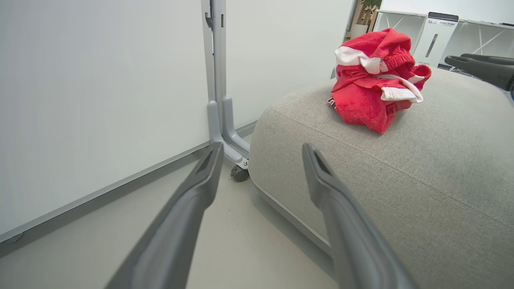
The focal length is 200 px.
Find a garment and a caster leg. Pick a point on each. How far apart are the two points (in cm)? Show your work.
Garment: pixel (368, 80), depth ≈ 36.0 cm
Caster leg: pixel (239, 175), depth ≈ 68.2 cm
Gap across the image ≈ 35.2 cm
Depth gap = 68.2 − 36.0 = 32.2 cm
Distance = √(gap across the image² + depth gap²) = √(35.2² + 32.2²) = 47.7 cm
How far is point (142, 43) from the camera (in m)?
0.462
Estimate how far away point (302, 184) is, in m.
0.405
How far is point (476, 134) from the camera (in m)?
0.339
